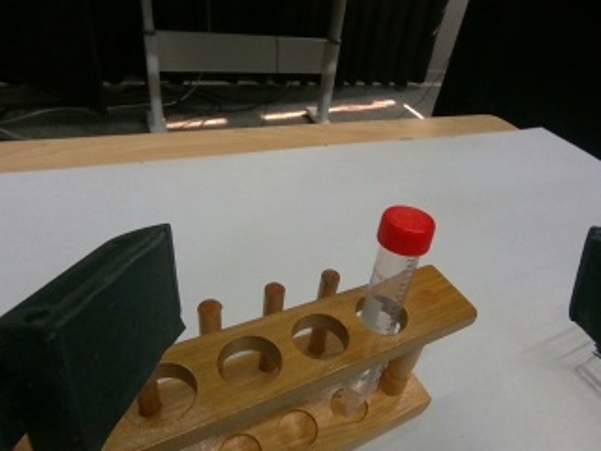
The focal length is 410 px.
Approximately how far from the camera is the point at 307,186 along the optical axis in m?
0.405

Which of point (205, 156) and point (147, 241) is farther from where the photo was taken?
point (205, 156)

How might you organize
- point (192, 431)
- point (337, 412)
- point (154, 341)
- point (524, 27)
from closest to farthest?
point (154, 341) < point (192, 431) < point (337, 412) < point (524, 27)

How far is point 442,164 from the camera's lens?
0.483 m

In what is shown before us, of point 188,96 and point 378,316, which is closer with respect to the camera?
point 378,316

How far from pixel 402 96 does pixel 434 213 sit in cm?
225.1

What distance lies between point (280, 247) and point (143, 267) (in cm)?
25.5

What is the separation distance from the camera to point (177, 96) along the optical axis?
79.13 inches

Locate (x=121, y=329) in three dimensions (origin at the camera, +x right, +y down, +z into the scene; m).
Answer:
(-0.029, 0.017, 0.069)

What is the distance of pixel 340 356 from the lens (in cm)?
15.5

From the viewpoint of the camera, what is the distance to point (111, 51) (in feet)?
6.445

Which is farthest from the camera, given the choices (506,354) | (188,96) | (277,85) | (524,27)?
(277,85)

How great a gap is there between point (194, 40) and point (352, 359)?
1673mm

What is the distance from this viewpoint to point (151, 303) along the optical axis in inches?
3.02

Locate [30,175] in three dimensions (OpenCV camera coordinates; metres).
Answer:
(-0.227, -0.042, 0.366)

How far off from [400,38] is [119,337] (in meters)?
2.653

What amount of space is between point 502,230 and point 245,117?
1.696 m

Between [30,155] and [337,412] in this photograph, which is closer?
[337,412]

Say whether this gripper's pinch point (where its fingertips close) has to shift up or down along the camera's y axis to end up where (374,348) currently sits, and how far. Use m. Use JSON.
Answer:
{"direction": "down", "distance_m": 0.041}

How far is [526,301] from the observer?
31.2cm

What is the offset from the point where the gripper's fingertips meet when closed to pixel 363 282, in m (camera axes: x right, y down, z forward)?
(0.029, 0.036, 0.195)

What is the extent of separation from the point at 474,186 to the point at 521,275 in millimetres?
142

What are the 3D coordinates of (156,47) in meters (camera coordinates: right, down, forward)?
(-0.526, -0.656, 1.554)

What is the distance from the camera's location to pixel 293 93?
2.258 metres

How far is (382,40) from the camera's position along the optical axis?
2.340 meters

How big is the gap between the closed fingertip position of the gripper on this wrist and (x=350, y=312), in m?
0.067

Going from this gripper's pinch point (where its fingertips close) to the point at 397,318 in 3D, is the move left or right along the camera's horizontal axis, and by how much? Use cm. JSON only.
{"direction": "right", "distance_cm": 2.1}
